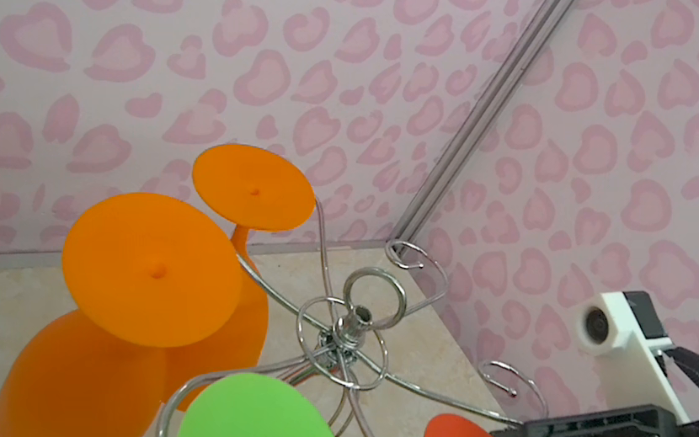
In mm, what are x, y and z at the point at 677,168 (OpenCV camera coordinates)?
(456, -65, 729)

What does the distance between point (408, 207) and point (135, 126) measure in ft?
1.71

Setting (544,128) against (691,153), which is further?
(544,128)

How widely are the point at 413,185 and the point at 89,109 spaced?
0.54 meters

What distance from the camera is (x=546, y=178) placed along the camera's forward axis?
0.87 meters

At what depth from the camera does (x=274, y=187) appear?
0.37 metres

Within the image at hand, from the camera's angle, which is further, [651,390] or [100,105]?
[100,105]

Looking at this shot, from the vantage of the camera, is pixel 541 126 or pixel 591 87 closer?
pixel 591 87

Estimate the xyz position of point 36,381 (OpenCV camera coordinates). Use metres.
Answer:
(-0.160, 0.079, 0.322)

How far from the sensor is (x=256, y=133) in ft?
2.43

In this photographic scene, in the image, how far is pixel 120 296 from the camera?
25.2 centimetres

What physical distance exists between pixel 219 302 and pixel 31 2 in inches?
15.26

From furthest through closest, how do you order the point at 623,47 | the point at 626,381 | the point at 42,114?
the point at 623,47 > the point at 42,114 > the point at 626,381

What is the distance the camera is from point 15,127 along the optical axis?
1.927 ft

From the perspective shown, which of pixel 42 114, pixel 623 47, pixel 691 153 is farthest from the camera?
pixel 623 47

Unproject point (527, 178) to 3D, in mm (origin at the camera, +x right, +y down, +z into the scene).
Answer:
(296, -62, 898)

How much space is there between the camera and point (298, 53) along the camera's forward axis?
0.69m

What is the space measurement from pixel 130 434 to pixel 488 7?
0.68 meters

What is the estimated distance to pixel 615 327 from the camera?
1.050ft

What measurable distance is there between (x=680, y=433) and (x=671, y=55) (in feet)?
2.04

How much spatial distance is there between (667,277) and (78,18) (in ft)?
2.48

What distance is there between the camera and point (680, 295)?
727mm

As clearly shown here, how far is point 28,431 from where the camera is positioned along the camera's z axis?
0.33 metres
